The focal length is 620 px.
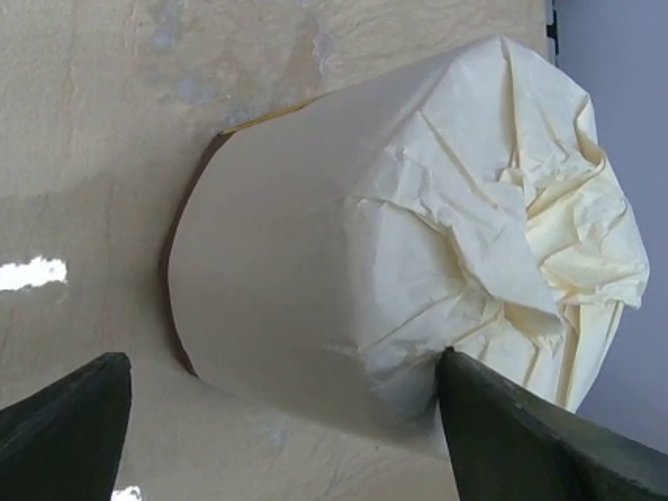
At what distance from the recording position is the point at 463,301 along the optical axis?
14.3 centimetres

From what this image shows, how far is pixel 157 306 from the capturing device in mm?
216

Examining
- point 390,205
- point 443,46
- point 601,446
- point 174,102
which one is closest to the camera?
point 601,446

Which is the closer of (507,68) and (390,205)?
(390,205)

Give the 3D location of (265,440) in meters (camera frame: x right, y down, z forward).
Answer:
(-0.028, 0.077, 0.245)

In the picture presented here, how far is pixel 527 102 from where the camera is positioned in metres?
0.161

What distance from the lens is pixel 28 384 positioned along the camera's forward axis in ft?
0.615

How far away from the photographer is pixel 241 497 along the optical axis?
238 millimetres

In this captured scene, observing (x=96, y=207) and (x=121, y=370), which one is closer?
(x=121, y=370)

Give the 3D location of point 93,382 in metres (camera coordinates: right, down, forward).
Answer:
(-0.046, 0.025, 0.114)

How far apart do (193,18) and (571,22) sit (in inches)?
11.51

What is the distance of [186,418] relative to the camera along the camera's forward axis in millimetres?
223

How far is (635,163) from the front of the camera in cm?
40.2

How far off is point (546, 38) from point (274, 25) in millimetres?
198

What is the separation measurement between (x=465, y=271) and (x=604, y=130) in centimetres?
32.0

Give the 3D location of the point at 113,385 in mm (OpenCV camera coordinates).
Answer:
(-47, 29, 126)

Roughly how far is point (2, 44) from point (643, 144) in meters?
0.362

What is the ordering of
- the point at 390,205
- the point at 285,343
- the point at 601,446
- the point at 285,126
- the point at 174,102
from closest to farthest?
the point at 601,446
the point at 390,205
the point at 285,343
the point at 285,126
the point at 174,102

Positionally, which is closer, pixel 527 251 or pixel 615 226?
pixel 527 251

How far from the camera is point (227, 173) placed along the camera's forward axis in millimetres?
196

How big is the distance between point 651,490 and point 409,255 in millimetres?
77

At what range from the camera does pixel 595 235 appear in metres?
0.166

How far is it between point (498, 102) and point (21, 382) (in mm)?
162
